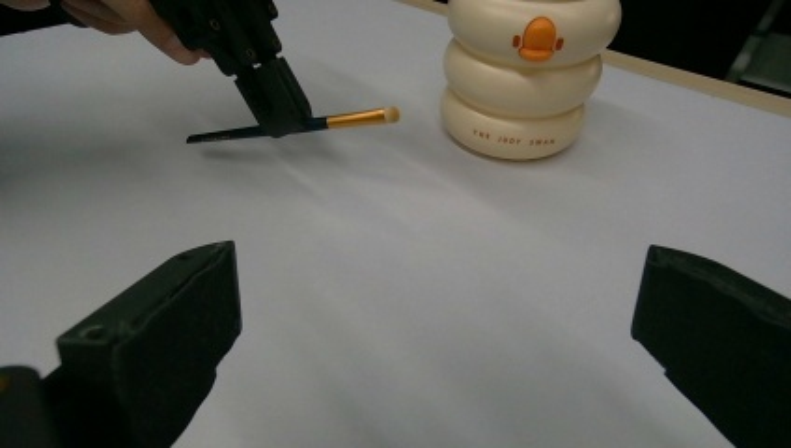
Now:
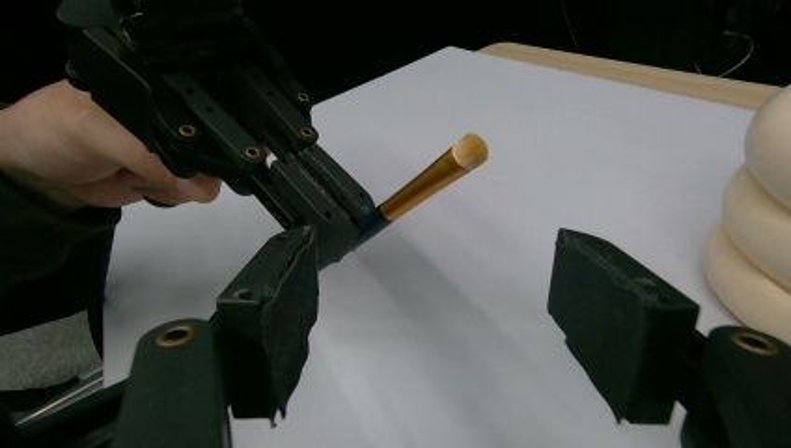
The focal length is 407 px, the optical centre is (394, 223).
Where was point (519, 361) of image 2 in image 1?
[310, 168]
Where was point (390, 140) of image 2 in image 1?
hidden
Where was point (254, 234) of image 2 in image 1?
[83, 104]
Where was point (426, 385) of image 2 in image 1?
[238, 186]
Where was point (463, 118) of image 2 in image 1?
[297, 26]
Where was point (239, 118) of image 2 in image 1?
moved
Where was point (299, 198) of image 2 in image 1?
moved
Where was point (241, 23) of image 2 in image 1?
moved
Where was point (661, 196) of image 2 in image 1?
[431, 79]
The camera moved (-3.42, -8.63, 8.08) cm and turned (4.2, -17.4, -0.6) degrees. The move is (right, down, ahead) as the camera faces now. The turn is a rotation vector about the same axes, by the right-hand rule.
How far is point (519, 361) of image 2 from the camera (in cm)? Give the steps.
In image 1: (310, 168)
Lens distortion: small
Without the rotation = (310, 168) rotated by (-4.2, 17.4, 0.6) degrees = (436, 199)
Shift in y = 199 - 361 = -162 px
Pixels from centre = 199 - 223 = -24 px
Depth = (focal length * move down - pixels from centre * move ahead) / shift = (407 * (-8.63) - (-24) * 8.08) / (-162) = (-3512.41 - (-193.92)) / (-162) = -3318.49 / (-162) = 20.5 cm
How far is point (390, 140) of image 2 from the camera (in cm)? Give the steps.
In image 1: hidden, so can't triangulate
Depth by eye: about 41.5 cm
